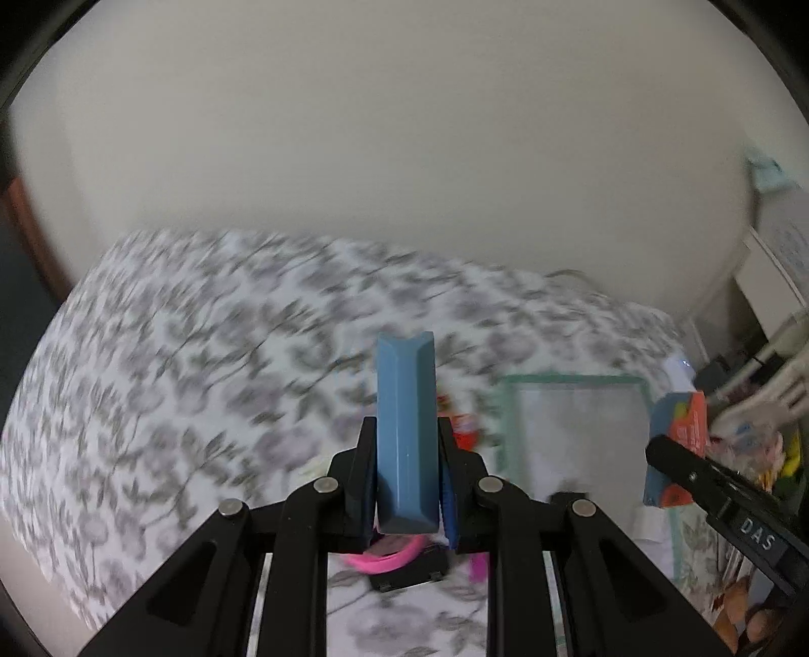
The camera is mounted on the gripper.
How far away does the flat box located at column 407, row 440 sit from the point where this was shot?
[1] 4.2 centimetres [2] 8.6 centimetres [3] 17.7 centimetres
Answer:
2
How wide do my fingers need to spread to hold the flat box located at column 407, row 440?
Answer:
1.8 centimetres
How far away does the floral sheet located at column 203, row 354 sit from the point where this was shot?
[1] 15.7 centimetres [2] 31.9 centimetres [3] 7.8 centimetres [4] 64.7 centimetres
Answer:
2
